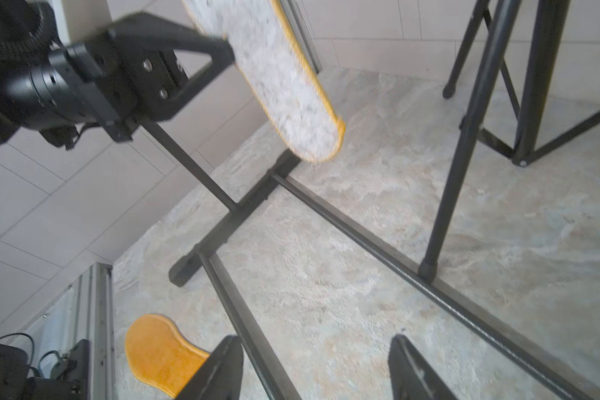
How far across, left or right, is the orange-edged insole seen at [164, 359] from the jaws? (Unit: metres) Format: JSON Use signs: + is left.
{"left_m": 0.22}

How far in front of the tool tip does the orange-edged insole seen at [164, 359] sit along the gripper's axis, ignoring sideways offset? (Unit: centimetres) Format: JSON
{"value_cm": 18}

